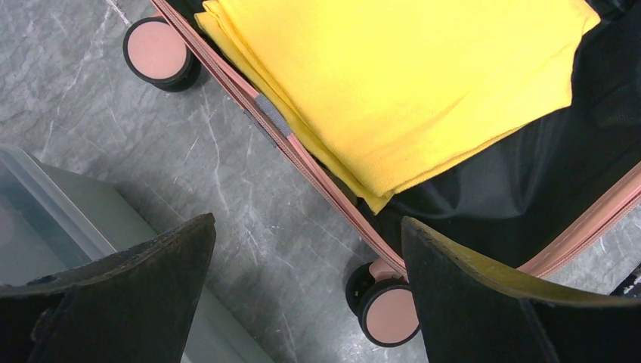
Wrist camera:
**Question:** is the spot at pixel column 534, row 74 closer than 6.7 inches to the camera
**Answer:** No.

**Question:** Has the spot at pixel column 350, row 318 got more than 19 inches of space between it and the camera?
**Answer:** No.

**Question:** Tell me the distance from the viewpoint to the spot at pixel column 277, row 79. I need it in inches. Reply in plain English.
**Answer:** It's roughly 10.5 inches from the lens.

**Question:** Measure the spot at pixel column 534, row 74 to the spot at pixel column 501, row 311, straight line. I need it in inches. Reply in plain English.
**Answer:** Close to 10.5 inches.

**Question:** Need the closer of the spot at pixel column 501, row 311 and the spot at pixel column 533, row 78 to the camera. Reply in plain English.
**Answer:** Pretty sure it's the spot at pixel column 501, row 311.

